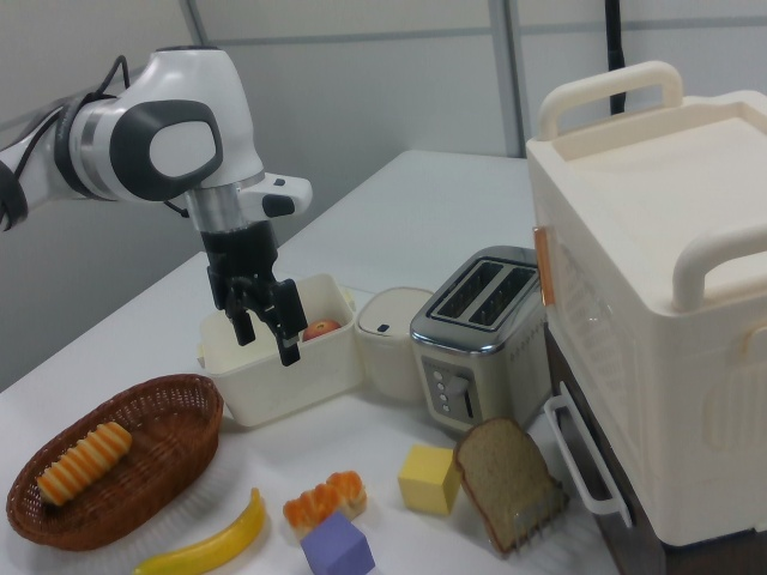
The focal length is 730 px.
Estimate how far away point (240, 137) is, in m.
0.724
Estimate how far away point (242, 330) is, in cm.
87.5
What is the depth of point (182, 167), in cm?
66.0
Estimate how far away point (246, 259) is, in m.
0.767
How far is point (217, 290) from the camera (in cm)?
86.0
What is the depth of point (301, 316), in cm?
78.3
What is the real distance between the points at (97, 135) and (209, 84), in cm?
11.6
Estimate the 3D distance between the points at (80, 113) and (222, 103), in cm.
12.8
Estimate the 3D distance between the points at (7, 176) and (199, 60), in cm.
20.3
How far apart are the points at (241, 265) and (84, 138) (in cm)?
19.9
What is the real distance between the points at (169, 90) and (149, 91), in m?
0.018
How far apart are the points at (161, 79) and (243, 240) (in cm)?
17.8
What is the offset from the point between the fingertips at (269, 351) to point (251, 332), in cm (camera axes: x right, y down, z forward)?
-2.7, -2.1, 3.0
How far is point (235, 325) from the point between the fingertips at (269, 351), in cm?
5.3
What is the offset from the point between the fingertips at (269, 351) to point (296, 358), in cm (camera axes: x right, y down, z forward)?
3.7, 0.4, -4.2
